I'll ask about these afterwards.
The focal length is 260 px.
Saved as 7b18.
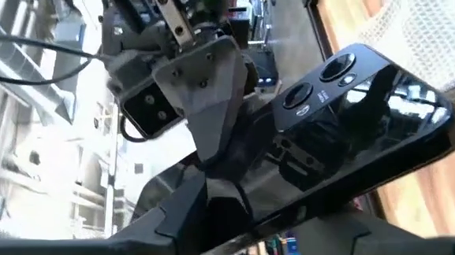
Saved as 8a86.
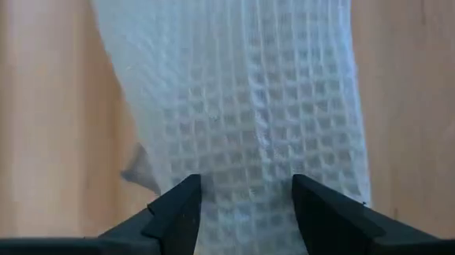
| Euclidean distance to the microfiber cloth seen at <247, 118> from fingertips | 3 cm. |
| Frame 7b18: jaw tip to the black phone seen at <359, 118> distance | 5 cm. |
